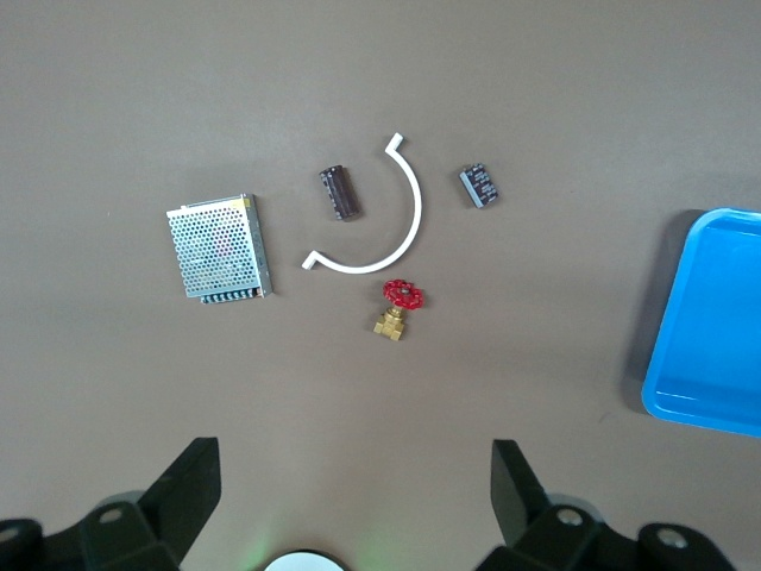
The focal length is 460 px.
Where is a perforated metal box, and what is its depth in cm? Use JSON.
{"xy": [215, 232], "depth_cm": 55.7}
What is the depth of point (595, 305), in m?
0.579
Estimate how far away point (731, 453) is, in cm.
60.4
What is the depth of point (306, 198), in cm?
57.9
